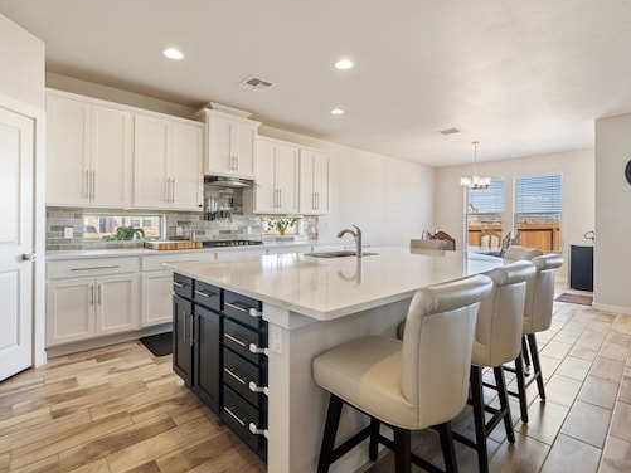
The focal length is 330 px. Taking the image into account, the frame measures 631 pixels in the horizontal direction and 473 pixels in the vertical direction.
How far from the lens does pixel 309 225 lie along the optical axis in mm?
5615

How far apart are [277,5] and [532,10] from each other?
1696 mm

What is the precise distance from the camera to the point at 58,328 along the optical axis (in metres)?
2.67

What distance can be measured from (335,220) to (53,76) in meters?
4.30

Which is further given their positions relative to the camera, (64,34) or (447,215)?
(447,215)

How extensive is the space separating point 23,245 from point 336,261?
2.38 metres

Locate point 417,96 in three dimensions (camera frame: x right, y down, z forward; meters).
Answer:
(1.13, -1.58, 3.70)

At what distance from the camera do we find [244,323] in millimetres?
1523

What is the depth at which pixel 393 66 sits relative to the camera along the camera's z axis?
298cm

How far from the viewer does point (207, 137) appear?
3.75 m

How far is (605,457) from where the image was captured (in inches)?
69.7

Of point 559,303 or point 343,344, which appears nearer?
point 343,344

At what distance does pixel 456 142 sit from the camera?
5.88m

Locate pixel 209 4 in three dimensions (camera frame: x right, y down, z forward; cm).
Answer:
(-70, -154, 210)

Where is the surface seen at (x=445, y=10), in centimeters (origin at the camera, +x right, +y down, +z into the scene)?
(86, -152, 221)

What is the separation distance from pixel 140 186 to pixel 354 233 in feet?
7.48

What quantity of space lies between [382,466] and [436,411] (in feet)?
2.40

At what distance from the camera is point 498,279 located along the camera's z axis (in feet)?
5.04

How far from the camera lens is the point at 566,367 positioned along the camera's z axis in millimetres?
2828

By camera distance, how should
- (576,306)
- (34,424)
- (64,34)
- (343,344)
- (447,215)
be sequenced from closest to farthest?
(343,344)
(34,424)
(64,34)
(576,306)
(447,215)

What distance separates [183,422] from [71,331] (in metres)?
1.58

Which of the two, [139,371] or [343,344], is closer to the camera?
[343,344]

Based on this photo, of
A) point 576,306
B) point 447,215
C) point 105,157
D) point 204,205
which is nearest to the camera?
point 105,157
